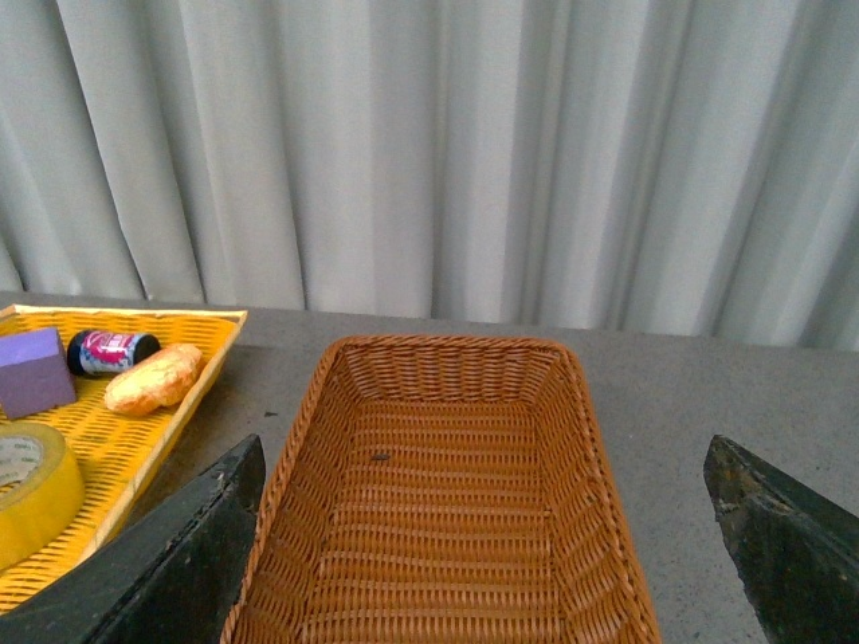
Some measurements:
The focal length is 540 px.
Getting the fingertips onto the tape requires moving 30.1 centimetres to the left, 22.4 centimetres down and 19.5 centimetres forward.
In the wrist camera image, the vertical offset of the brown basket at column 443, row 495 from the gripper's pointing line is 26.1 centimetres down.
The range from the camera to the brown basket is 42.9 centimetres.
